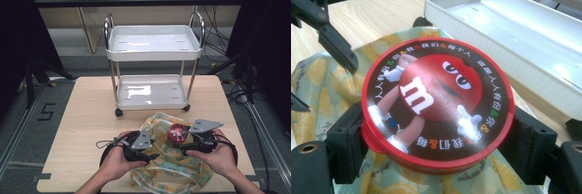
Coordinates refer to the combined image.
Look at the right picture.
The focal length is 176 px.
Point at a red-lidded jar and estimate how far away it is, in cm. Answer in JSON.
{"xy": [437, 100], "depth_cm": 7.1}
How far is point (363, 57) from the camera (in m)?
0.191
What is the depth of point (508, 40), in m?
0.323
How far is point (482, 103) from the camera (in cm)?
7.1
